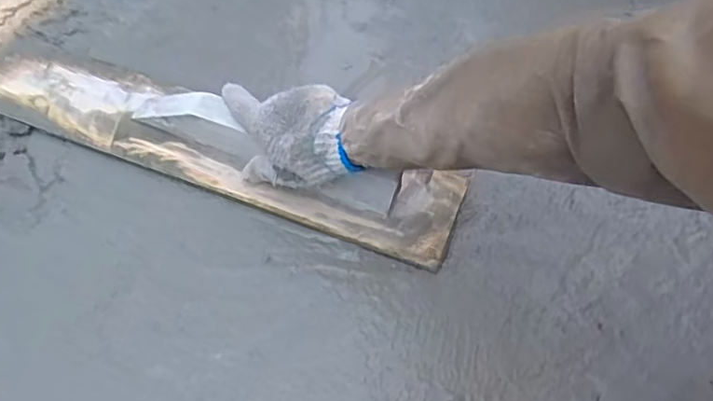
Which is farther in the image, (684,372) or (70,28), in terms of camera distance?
(70,28)

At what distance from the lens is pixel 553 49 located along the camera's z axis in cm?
38.8

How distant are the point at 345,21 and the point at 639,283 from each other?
48.8 centimetres

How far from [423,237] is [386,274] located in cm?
5.5

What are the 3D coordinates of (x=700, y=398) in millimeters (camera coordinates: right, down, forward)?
(311, 179, 538)

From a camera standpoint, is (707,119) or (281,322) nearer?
(707,119)

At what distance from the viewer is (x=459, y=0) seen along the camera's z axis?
0.86 meters

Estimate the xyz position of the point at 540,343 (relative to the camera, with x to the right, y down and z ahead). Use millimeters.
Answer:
(172, 134, 559)

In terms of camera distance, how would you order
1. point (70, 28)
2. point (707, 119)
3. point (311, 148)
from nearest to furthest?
point (707, 119), point (311, 148), point (70, 28)

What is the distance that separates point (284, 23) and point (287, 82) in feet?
0.30

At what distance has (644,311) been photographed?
586mm

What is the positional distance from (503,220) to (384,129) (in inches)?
8.73

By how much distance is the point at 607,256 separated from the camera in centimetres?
61.8

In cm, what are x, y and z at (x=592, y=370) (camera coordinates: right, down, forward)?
(21.7, 15.6, 54.7)

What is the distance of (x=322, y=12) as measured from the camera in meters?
0.81

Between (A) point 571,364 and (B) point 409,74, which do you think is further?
(B) point 409,74

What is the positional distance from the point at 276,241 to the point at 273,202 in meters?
0.04

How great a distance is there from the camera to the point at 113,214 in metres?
0.61

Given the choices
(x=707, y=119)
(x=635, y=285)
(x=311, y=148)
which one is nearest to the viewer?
(x=707, y=119)

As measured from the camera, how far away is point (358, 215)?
0.61 meters

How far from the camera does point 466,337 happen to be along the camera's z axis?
55.9 centimetres

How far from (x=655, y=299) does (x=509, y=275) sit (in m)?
0.15

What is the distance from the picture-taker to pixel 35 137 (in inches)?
25.83
